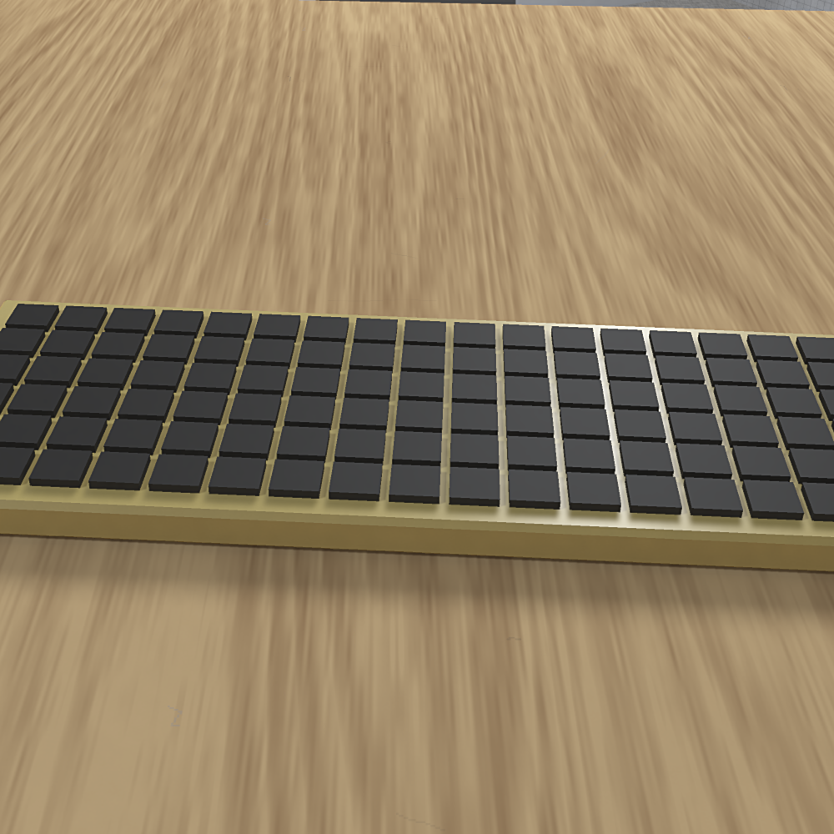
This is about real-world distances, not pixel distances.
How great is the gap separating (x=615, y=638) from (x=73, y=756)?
154 mm

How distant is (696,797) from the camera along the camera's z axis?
310mm

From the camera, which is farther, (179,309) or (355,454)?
(179,309)

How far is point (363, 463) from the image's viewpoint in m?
0.396

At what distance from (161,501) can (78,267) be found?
197 millimetres

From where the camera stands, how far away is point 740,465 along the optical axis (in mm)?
400

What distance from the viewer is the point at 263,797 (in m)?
0.306

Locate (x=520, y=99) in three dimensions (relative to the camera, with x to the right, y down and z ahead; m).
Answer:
(0.063, -0.191, 0.734)

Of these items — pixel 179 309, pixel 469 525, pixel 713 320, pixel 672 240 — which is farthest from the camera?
pixel 672 240

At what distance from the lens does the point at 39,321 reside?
46.6cm

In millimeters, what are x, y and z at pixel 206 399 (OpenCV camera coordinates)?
(-73, -6, 424)

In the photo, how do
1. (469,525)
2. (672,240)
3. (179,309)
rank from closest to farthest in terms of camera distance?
(469,525), (179,309), (672,240)

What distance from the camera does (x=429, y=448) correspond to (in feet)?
1.324

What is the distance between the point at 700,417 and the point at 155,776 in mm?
220

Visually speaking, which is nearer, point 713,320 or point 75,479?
point 75,479

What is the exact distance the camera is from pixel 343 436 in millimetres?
408

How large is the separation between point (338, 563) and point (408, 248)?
8.76 inches

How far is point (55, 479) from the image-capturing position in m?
0.384

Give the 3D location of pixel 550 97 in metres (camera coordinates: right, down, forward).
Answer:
(0.081, -0.193, 0.737)

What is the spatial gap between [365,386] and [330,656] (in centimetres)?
11.8

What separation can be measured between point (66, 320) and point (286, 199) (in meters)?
0.170

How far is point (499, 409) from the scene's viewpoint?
42.9cm
